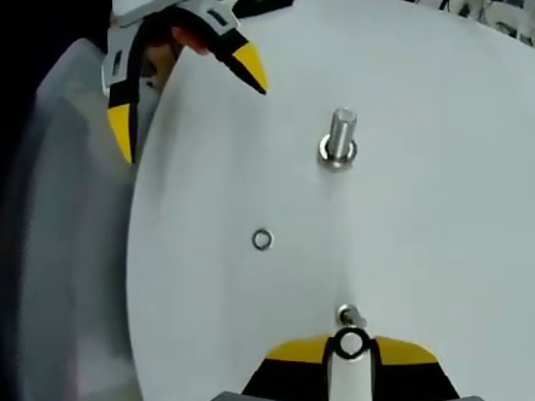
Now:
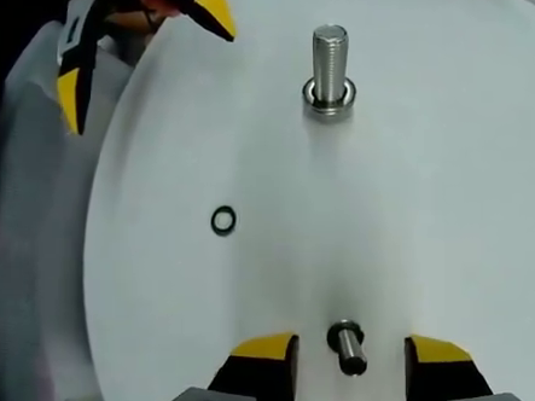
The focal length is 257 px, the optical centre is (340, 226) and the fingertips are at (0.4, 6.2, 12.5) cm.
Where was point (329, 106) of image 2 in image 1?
[337, 161]
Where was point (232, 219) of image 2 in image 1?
[268, 239]
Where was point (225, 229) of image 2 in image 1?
[262, 246]
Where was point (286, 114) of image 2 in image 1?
[304, 160]
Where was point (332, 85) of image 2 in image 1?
[341, 146]
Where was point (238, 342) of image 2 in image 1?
[273, 345]
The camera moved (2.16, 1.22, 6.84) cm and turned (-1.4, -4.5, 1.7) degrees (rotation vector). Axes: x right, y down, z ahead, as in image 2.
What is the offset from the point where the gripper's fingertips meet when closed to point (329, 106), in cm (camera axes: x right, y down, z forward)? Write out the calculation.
In image 1: (337, 161)
Lens distortion: too large to triangulate
Estimated depth ≈ 15.2 cm
Right of the camera ≈ -0.7 cm
Down from the camera ≈ -7.7 cm
From the fingertips = (right, down, depth) − fingertips = (-0.7, -7.7, 15.2) − (0.4, 6.2, 12.5) = (-1.1, -13.9, 2.7) cm
Between the fingers? no
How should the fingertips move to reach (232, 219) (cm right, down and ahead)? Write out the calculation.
In image 1: (268, 239)
Lens distortion: small
With the camera's turn undone = (268, 239) rotated by (1.4, 4.5, -1.7) degrees = (290, 234)
Disparity in x = 290 − 232 = 58 px
Pixels from centre = 290 − 340 = -50 px
Depth = (focal length × move right − pixels from centre × move ahead) / disparity = (257 × 2.16 − (-50) × 6.84) / 58 = (555.12 − (-342)) / 58 = 897.12 / 58 = 15.5 cm
Right of the camera ≈ -7.0 cm
Down from the camera ≈ -0.5 cm
From the fingertips = (right, down, depth) − fingertips = (-7.0, -0.5, 15.5) − (0.4, 6.2, 12.5) = (-7.4, -6.7, 3.0) cm
Between the fingers? no
